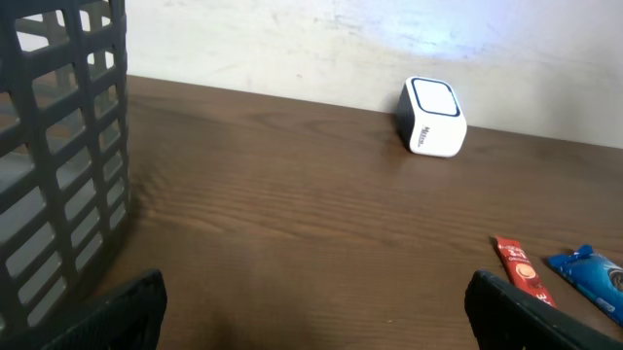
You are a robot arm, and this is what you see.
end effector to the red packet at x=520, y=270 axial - 0.171m
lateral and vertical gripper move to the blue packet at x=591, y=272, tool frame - 0.277m to the right, then 0.152m down
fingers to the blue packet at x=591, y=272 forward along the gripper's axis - 0.168m
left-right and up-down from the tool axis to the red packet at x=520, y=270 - 0.208m to the right, then 0.152m down
